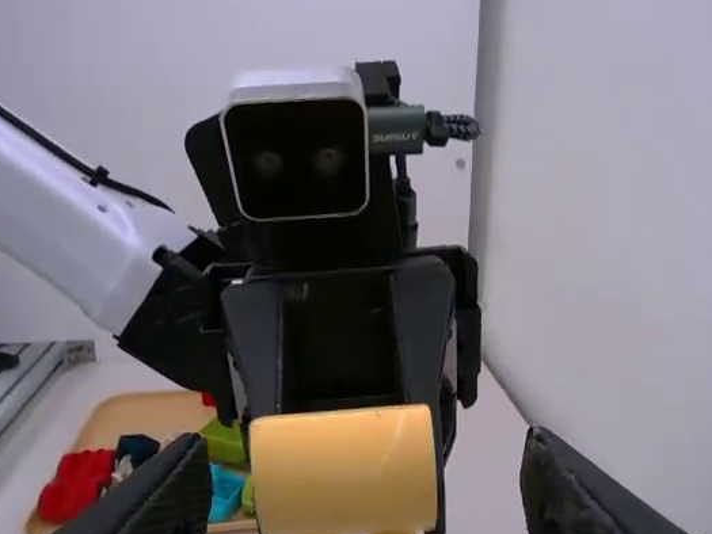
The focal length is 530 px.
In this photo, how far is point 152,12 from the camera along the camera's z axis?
73.4cm

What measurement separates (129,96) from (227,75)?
14.4 cm

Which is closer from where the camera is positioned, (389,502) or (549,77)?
(389,502)

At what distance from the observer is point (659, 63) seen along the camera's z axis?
0.46 metres

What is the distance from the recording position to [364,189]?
17.2 centimetres

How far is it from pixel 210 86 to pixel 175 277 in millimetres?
592

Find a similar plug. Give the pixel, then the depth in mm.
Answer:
[396, 129], 168 mm

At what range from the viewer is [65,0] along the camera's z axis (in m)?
0.72

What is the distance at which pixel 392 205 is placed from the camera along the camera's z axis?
0.609ft

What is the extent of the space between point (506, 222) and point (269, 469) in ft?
2.47

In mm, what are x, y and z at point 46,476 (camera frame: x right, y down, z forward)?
(-356, 241, 611)

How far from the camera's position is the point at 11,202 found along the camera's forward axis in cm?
25.6

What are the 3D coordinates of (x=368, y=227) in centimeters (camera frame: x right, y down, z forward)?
(0.4, -1.4, 18.9)

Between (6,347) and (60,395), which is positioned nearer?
(60,395)

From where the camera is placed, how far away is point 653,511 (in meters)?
0.06

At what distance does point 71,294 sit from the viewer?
268mm

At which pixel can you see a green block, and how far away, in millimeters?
(224, 443), 592 millimeters

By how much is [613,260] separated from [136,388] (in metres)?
0.68
